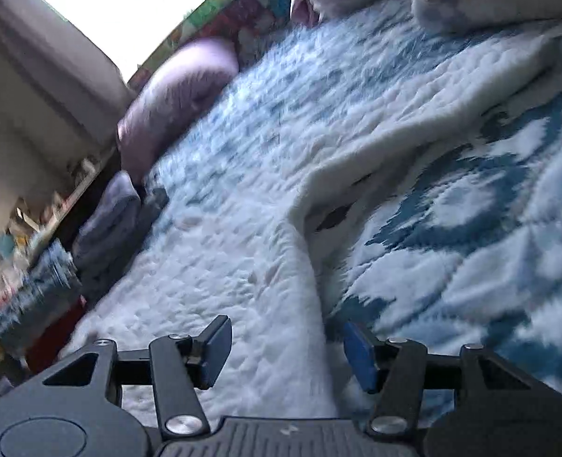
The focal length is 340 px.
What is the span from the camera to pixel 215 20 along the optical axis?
4.993ft

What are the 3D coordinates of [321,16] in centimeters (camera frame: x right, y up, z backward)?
(14.1, 75.6, -106.9)

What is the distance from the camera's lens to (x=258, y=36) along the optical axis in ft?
5.215

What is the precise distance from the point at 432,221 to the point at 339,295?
64 mm

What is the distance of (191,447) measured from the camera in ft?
0.160

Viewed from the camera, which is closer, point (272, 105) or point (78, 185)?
point (272, 105)

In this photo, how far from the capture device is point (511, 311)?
0.110 m

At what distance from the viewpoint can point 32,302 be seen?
547mm

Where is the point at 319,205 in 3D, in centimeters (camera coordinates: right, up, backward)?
(2.8, 1.7, -25.2)

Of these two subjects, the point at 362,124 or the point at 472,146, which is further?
the point at 362,124

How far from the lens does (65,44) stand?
59.43 inches

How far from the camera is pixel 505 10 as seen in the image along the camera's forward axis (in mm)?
230

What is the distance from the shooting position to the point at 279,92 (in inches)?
24.41

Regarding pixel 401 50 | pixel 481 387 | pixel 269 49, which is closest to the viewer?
pixel 481 387

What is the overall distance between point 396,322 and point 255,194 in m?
0.211

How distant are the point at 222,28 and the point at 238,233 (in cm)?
164.6

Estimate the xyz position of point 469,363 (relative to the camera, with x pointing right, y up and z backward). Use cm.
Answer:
(4.6, -3.2, -7.1)

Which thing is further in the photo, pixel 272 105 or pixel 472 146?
pixel 272 105

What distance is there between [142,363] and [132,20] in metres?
2.030

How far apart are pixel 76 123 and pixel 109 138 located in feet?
0.829

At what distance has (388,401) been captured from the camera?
62 millimetres

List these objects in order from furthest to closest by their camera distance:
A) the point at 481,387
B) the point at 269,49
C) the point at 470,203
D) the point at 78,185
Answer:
the point at 78,185 > the point at 269,49 > the point at 470,203 > the point at 481,387

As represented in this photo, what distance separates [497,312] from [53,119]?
7.964 feet
